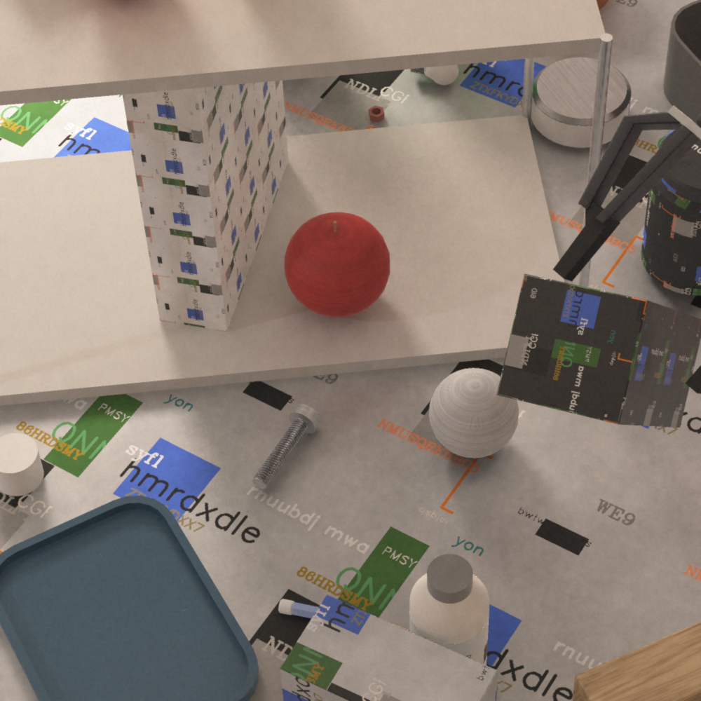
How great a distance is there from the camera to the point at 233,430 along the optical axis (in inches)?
57.52

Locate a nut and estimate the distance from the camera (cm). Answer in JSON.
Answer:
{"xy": [376, 116], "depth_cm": 166.6}

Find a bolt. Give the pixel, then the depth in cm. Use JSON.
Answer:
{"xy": [298, 426], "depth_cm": 144.2}

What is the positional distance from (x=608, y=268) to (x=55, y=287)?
1.470ft

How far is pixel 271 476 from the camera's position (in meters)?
1.42

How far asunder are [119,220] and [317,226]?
20.2 cm

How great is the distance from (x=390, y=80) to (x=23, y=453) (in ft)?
1.68

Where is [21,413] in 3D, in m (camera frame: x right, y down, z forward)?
(-0.254, 0.048, 1.478)

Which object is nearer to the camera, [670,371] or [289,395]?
[670,371]

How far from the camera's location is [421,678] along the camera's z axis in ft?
4.03

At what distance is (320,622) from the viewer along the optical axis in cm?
125.6

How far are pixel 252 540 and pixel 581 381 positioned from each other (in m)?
0.38

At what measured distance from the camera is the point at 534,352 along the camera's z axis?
1117 mm

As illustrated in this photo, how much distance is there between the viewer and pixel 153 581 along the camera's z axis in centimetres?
137.2

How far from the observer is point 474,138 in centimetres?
163.7

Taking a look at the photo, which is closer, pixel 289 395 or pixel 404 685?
pixel 404 685

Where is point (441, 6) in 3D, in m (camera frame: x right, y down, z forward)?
(0.061, -0.229, 1.277)

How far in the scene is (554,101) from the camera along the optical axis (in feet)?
5.35
